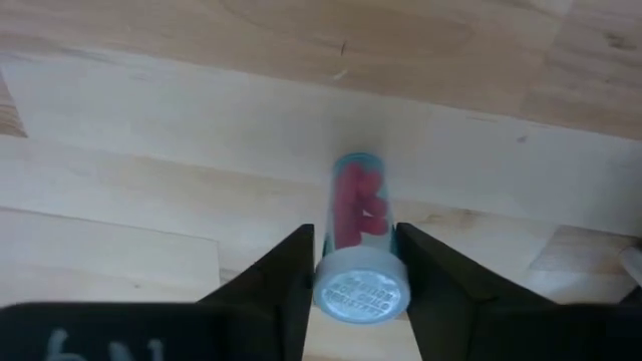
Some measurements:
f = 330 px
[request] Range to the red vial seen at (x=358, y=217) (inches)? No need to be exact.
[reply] approximately 4 in
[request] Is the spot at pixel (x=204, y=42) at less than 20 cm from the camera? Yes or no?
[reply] yes
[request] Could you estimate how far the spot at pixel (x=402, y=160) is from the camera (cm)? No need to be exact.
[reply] approximately 13 cm
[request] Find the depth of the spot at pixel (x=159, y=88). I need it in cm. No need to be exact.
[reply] approximately 12 cm
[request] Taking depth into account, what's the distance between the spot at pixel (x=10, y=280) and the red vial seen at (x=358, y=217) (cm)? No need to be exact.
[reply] approximately 22 cm
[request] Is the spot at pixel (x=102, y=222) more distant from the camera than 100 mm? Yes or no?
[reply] yes
